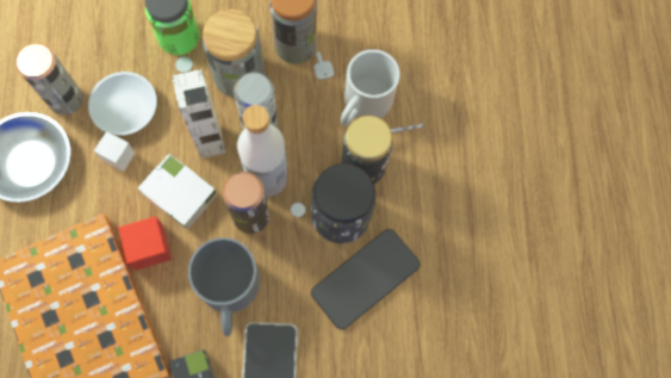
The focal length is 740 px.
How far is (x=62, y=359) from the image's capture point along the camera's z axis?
96.8 centimetres

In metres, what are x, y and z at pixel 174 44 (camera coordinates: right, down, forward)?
(-0.240, -0.215, 1.092)

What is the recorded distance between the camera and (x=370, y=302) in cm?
102.3

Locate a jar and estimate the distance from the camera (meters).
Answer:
(342,203), 0.943 meters

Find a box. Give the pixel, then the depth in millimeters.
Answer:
(199, 112), 929 millimeters

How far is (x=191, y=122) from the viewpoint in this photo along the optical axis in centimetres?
95.1

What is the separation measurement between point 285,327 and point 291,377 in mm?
67

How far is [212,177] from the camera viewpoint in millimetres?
1076

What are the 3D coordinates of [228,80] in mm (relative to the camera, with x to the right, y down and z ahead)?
(-153, -154, 1048)

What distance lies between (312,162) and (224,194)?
0.639ft

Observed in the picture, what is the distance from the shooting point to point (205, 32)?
0.991m

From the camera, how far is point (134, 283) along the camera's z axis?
1.022 metres

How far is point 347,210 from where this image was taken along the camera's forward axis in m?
0.940

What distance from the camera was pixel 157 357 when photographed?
97.3 centimetres

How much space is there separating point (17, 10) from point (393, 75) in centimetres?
60.2

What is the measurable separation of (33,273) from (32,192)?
123mm
